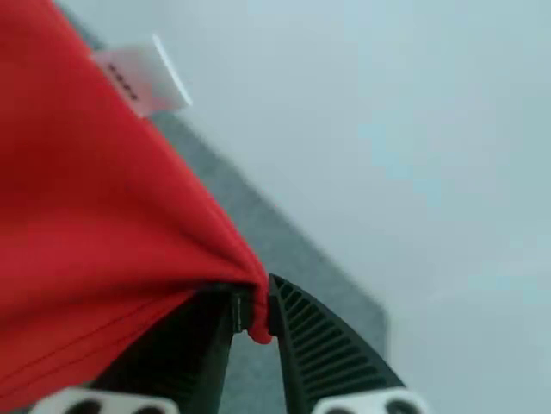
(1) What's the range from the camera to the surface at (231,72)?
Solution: around 0.514 metres
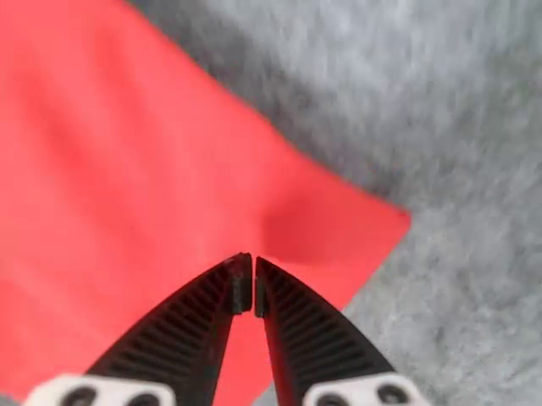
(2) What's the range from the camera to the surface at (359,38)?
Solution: around 0.119 metres
